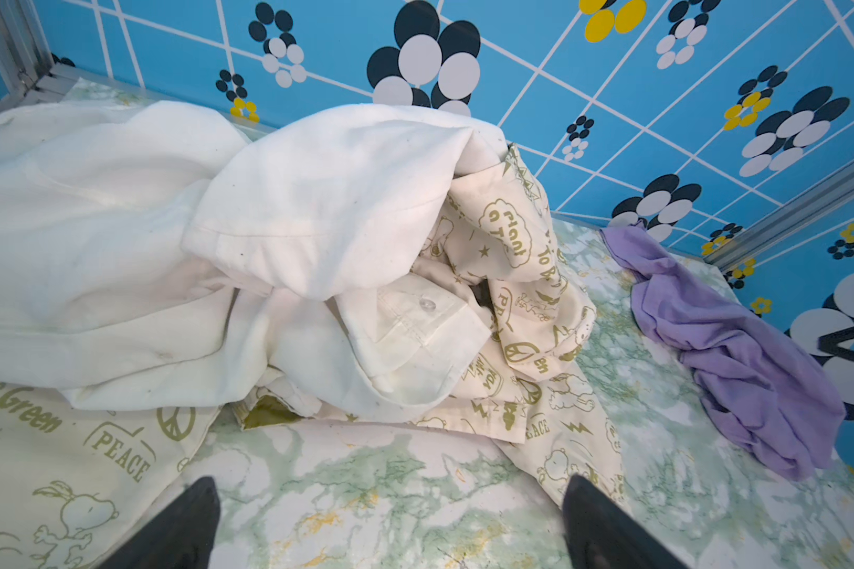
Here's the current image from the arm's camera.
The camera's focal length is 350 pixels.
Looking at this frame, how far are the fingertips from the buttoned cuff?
About 16.7 cm.
